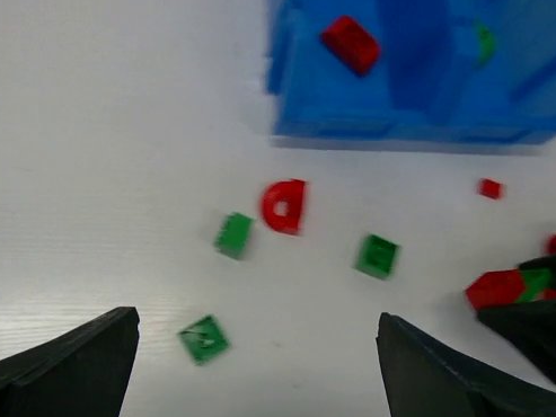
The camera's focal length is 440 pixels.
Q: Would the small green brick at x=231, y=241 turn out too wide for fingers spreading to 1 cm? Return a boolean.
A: True
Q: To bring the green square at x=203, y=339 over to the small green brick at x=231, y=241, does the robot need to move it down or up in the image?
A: Up
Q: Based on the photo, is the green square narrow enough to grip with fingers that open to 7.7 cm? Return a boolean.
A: True
